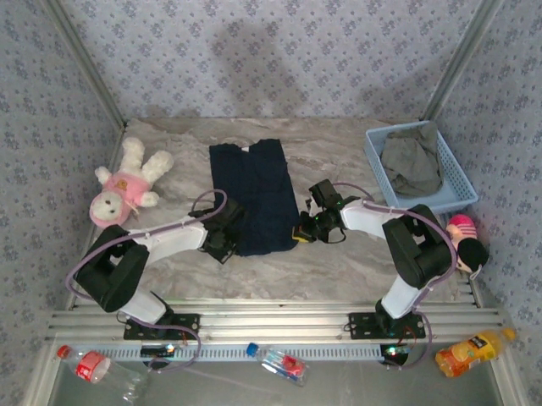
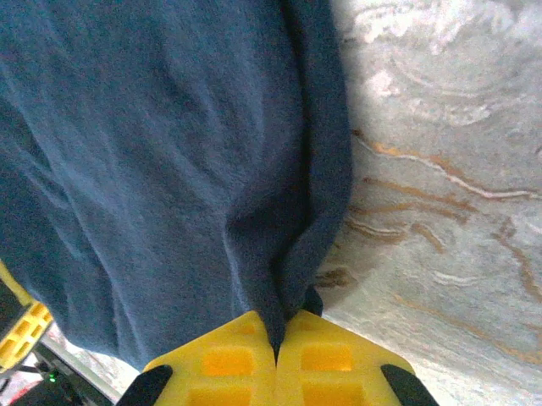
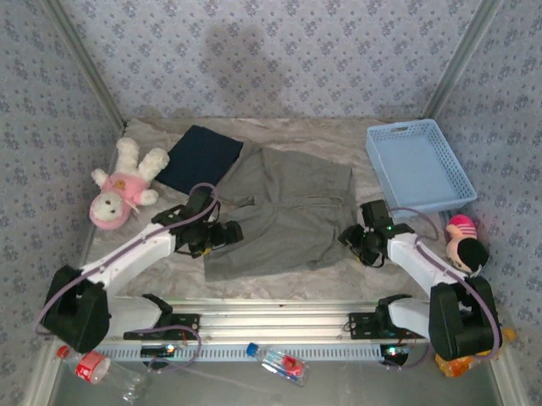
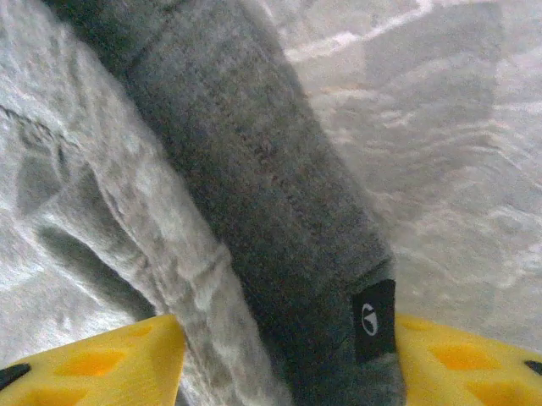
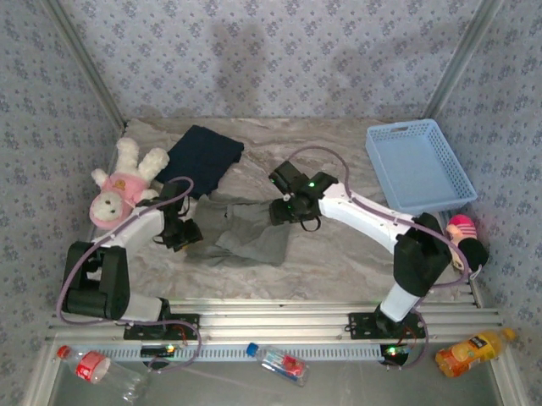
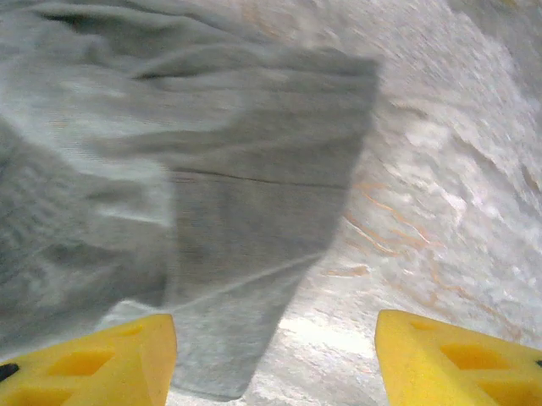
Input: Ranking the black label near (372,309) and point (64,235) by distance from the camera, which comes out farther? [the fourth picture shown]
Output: point (64,235)
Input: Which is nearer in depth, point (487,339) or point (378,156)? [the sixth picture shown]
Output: point (487,339)
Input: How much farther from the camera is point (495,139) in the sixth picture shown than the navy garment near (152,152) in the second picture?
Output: 76 mm
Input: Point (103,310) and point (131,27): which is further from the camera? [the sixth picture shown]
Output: point (131,27)
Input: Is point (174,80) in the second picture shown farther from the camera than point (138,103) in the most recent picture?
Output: no
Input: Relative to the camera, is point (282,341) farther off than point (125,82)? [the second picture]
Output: no
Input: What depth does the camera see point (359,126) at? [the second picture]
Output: 71 mm
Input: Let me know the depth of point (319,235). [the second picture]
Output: 82 mm
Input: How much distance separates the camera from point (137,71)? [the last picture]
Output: 132 mm
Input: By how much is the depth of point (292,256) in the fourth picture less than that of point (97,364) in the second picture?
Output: 201 mm
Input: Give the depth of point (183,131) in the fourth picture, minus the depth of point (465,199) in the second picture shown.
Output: 34 mm
